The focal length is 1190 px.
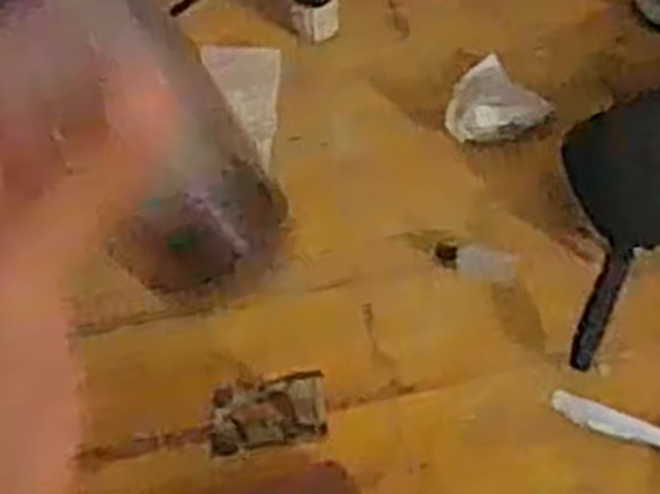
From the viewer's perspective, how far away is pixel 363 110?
59.8 centimetres

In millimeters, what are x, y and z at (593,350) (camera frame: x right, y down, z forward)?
(119, 47, 538)

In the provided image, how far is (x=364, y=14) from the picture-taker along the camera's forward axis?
0.623 m

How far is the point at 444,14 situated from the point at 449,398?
0.208m

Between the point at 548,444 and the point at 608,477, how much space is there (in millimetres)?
30

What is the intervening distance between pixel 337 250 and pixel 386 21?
135mm

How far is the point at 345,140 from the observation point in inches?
23.27

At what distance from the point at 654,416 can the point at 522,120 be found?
0.153 meters

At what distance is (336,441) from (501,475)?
7.6 centimetres

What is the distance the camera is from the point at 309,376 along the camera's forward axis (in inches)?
21.76

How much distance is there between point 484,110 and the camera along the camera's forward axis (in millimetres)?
576

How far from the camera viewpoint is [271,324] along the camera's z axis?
559 millimetres

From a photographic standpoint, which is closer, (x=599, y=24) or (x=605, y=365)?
(x=605, y=365)

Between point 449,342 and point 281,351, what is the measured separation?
78 mm

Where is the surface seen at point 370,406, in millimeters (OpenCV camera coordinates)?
(19, 72, 550)

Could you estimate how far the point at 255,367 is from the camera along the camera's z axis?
0.553 meters

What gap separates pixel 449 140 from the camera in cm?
58.2

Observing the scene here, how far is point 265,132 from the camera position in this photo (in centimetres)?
59.1

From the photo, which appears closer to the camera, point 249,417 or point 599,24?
point 249,417

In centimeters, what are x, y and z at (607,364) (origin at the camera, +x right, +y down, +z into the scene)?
(12.9, 5.5, 55.2)

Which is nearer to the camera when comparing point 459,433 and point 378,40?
point 459,433
